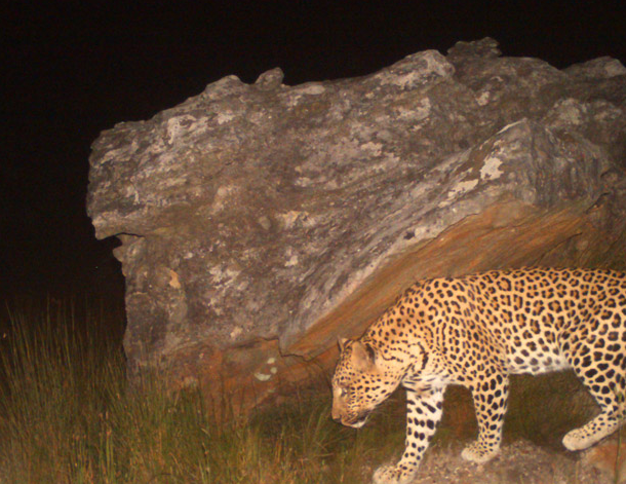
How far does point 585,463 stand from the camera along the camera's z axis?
5.15 meters

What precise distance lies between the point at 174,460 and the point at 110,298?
20.2 ft

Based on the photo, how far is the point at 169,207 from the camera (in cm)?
614

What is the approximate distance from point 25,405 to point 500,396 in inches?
117

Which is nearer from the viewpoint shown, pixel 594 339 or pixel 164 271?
pixel 594 339

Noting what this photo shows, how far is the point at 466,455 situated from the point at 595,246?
206 cm

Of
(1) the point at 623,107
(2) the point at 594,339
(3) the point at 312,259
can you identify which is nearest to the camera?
(2) the point at 594,339

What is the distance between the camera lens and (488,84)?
7.12 meters

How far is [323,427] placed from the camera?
551cm

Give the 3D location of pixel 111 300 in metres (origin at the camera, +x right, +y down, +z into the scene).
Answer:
(-2.46, 0.72, 11.02)

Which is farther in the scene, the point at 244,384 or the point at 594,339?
the point at 244,384

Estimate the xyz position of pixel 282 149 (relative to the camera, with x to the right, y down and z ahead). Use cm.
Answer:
(-21, -65, 639)

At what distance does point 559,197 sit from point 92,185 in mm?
3207

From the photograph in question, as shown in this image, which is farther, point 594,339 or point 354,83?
point 354,83

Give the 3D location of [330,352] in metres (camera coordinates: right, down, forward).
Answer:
(0.11, 0.71, 5.72)

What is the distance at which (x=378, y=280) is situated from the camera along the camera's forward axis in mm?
5247

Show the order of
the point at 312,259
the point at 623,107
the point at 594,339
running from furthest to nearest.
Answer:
the point at 623,107, the point at 312,259, the point at 594,339

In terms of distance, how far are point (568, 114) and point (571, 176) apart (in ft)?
5.67

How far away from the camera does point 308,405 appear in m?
5.78

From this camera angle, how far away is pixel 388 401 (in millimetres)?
5869

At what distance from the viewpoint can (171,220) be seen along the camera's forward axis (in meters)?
6.20

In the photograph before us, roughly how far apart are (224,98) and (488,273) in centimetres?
248

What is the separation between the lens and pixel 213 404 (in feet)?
18.8
